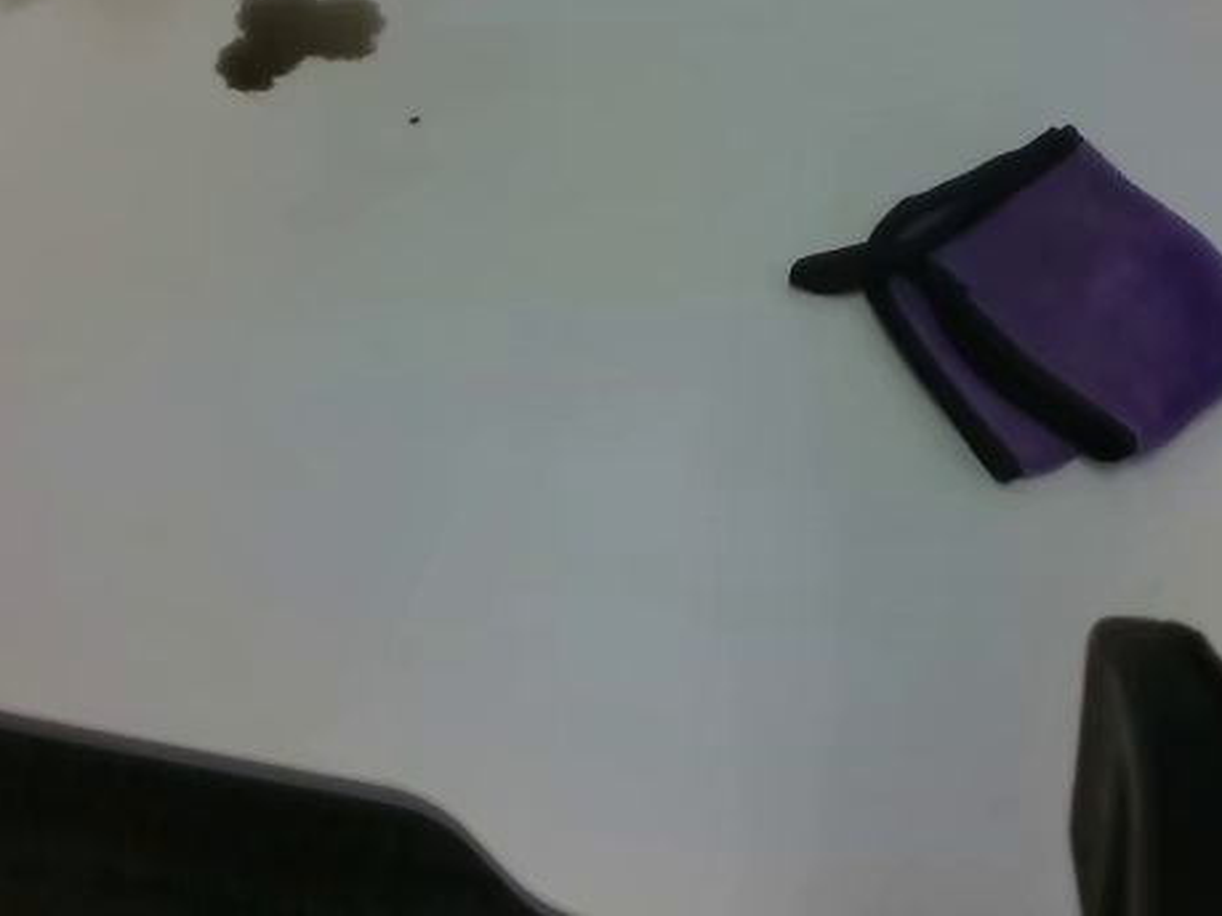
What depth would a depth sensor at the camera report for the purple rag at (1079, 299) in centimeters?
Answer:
54.9 cm.
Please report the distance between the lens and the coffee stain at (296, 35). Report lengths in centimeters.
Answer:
62.0 cm.
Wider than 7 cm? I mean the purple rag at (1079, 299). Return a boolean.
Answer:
True
